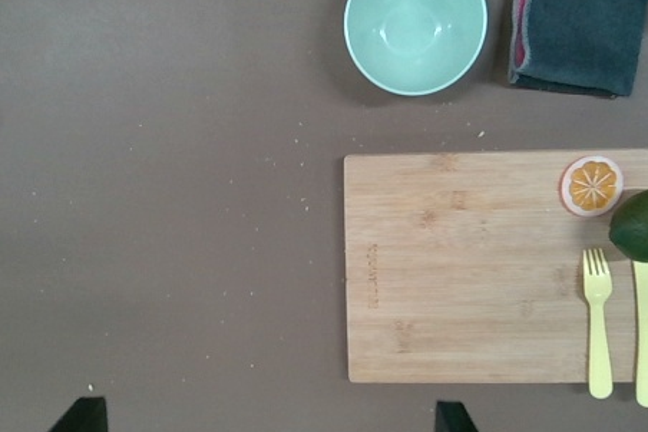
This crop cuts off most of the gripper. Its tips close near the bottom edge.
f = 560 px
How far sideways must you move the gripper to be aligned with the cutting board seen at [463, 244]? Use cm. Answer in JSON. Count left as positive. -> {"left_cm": -16.2}
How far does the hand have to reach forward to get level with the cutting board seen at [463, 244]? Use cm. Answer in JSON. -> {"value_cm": 37.9}
